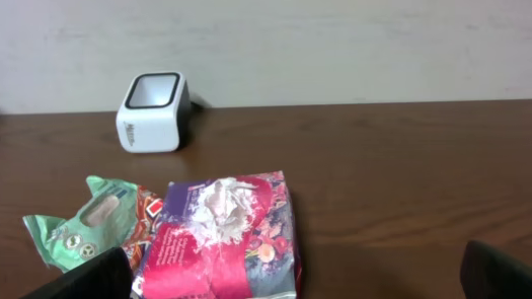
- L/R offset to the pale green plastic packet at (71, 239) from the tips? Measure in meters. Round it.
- 0.19 meters to the left
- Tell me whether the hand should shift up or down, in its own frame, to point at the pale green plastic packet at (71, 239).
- Down
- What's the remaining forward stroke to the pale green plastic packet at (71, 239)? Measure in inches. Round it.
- Around 6 inches
